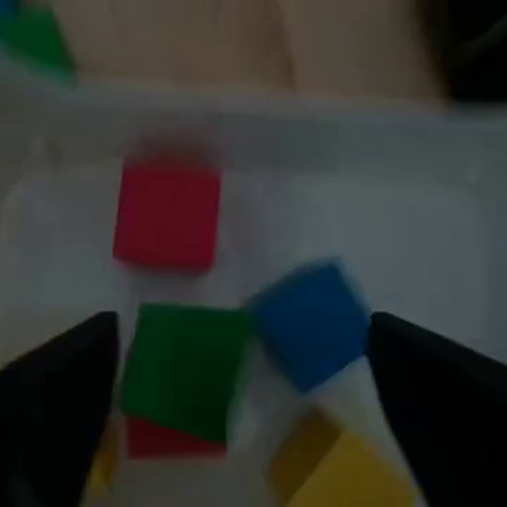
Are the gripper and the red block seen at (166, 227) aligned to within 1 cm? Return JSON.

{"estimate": false}

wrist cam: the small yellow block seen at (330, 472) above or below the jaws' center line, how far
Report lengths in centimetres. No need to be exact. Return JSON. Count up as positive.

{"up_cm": -5}

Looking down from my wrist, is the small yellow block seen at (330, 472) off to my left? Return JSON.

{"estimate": false}

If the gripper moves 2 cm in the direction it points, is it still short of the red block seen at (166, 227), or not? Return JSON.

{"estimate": true}

